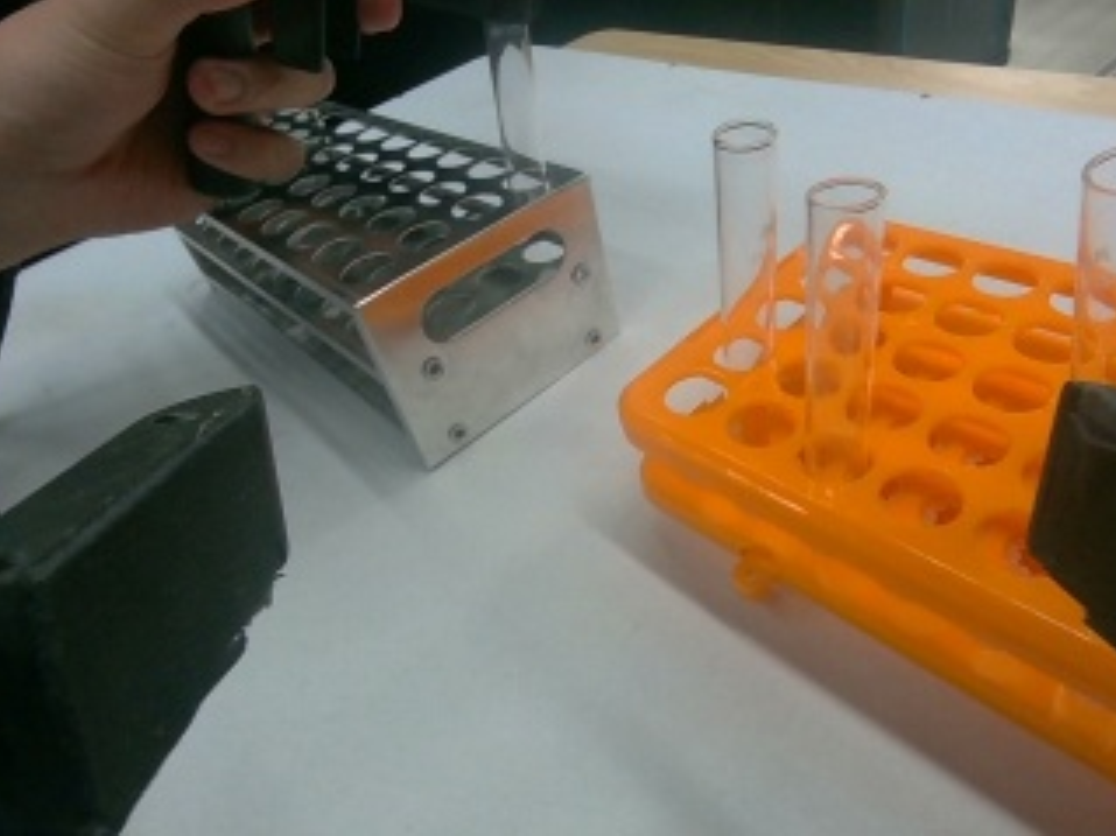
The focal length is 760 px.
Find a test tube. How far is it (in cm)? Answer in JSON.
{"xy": [743, 141], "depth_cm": 17.7}
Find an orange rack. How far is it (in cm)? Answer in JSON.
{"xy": [897, 547], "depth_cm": 16.5}
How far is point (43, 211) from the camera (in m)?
0.274
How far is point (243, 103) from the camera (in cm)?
26.3
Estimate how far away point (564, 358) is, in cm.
30.8
